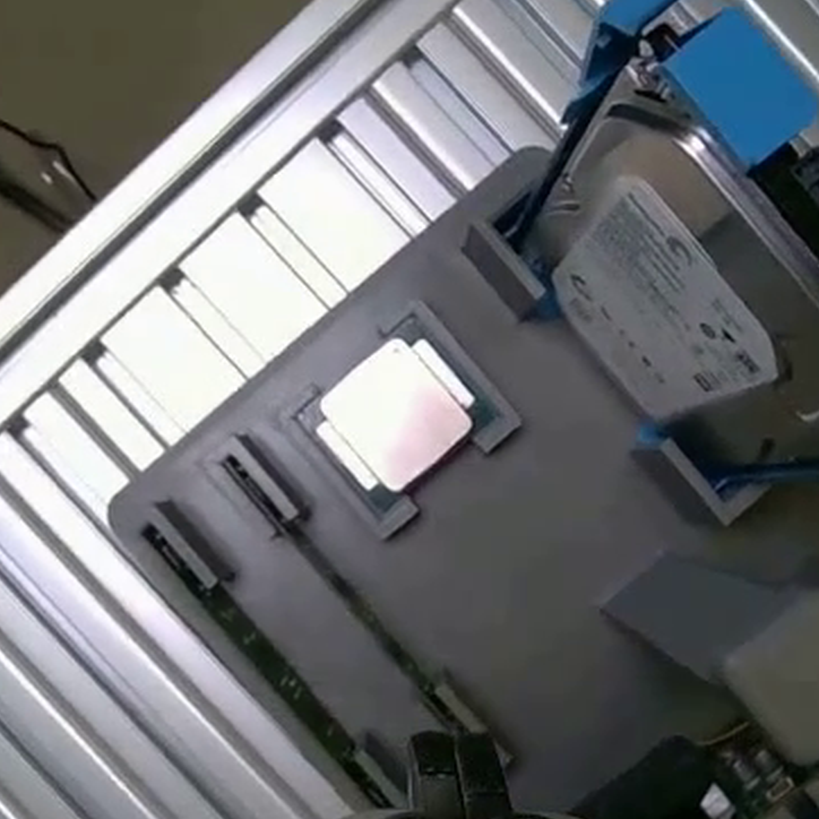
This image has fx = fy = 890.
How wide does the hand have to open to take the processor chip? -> 5.0cm.
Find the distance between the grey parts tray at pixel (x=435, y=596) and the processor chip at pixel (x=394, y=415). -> 6.7cm.
